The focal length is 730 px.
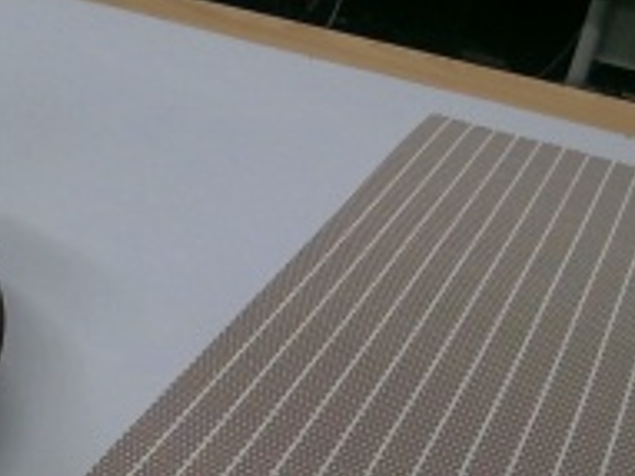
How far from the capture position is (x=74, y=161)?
0.37 m

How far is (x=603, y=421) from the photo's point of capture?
0.810 ft

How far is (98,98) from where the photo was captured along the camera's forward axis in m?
0.43

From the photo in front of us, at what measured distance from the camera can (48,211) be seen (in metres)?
0.33

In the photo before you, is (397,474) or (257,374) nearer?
(397,474)

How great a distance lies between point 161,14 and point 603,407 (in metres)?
0.44

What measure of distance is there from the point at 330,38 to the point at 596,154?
0.790ft

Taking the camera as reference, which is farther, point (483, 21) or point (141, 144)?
point (483, 21)

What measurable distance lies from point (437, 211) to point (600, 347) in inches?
3.95

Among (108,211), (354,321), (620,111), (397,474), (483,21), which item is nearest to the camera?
(397,474)

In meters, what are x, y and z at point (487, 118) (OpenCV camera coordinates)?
(0.095, -0.067, 0.426)

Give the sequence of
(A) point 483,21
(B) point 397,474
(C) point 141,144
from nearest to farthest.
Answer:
(B) point 397,474 < (C) point 141,144 < (A) point 483,21

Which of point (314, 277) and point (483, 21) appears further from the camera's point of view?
point (483, 21)

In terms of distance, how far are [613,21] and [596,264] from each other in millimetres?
1472

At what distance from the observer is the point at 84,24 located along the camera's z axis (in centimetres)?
51.7

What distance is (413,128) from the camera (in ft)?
1.35

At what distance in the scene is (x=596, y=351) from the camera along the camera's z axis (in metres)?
0.28

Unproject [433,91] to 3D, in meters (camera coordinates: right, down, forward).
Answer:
(0.069, -0.088, 0.453)

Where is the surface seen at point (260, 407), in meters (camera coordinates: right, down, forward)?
(-0.020, 0.058, 0.244)

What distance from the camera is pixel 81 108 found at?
16.36 inches

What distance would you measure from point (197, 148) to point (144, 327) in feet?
0.45

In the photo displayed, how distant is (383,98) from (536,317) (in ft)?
0.65

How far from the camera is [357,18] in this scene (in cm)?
195.0
